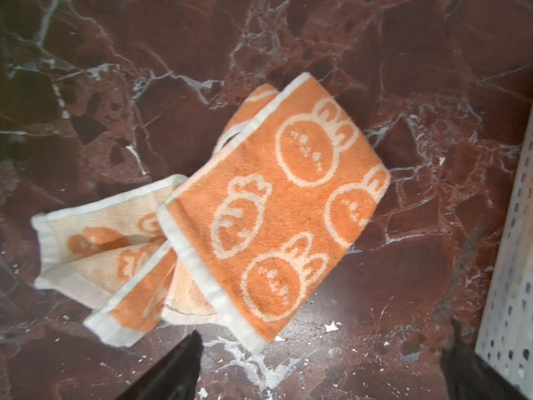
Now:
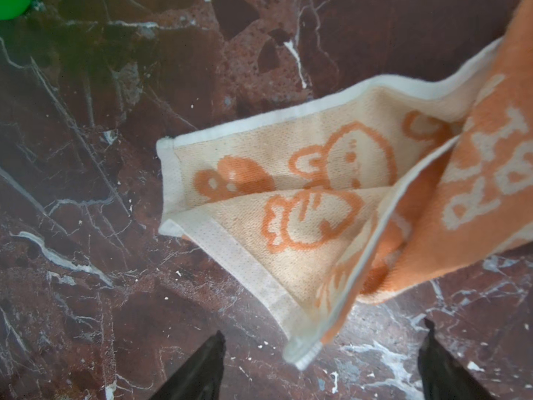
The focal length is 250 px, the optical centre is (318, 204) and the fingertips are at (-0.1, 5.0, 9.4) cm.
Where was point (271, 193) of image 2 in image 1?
[123, 248]
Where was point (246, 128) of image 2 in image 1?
[98, 208]
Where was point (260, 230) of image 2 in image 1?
[116, 275]
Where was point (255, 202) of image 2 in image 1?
[110, 256]
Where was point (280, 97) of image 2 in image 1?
[128, 181]
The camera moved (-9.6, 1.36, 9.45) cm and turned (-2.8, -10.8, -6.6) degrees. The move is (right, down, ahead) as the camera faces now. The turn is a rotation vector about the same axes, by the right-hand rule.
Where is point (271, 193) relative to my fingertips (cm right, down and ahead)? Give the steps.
In image 1: (123, 248)
Lens distortion: small
Without the rotation = (123, 248) rotated by (2.8, 10.8, 6.6) degrees = (188, 214)
Parallax in x = 188 − 271 = -83 px
Pixels from centre = 188 − 318 = -130 px
Depth = (focal length × move right − pixels from centre × move ahead) / parallax = (250 × (-9.6) − (-130) × 9.45) / (-83) = (-2400 − (-1228.5)) / (-83) = -1171.5 / (-83) = 14.1 cm
Right of the camera = (x − centre x) × depth / focal length = (271 − 318) × 14.1 / 250 = -2.7 cm
Down from the camera = (y − centre y) × depth / focal length = (193 − 204) × 14.1 / 250 = -0.6 cm
From the fingertips = (right, down, depth) − fingertips = (-2.7, -0.6, 14.1) − (-0.1, 5.0, 9.4) = (-2.6, -5.6, 4.7) cm
Between the fingers? no
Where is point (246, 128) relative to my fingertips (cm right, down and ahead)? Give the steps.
In image 1: (98, 208)
Lens distortion: small
Without the rotation = (98, 208) rotated by (2.8, 10.8, 6.6) degrees = (171, 176)
Parallax in x = 171 − 246 = -75 px
Pixels from centre = 171 − 318 = -147 px
Depth = (focal length × move right − pixels from centre × move ahead) / parallax = (250 × (-9.6) − (-147) × 9.45) / (-75) = (-2400 − (-1389.15)) / (-75) = -1010.85 / (-75) = 13.5 cm
Right of the camera ≈ -3.9 cm
Down from the camera ≈ -3.8 cm
From the fingertips = (right, down, depth) − fingertips = (-3.9, -3.8, 13.5) − (-0.1, 5.0, 9.4) = (-3.8, -8.8, 4.1) cm
Between the fingers? no
